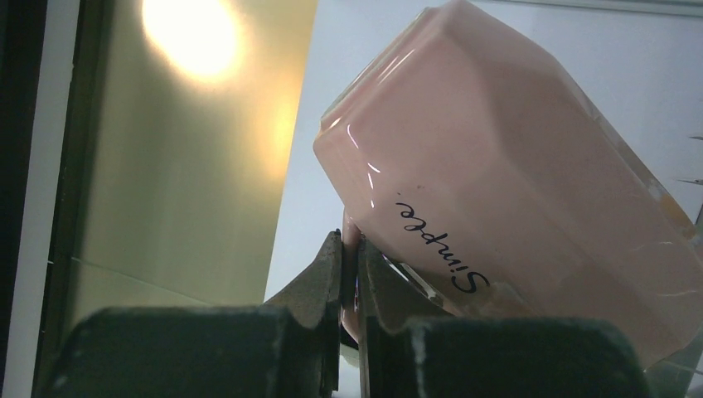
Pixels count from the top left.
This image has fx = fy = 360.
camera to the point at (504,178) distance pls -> approx. 9cm
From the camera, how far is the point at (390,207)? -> approx. 10cm
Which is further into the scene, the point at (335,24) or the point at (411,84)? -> the point at (335,24)
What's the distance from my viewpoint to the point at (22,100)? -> approx. 121cm
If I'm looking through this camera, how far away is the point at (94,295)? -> approx. 131cm
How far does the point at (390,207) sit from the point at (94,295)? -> approx. 160cm
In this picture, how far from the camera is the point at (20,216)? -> approx. 125cm
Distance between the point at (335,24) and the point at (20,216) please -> approx. 130cm
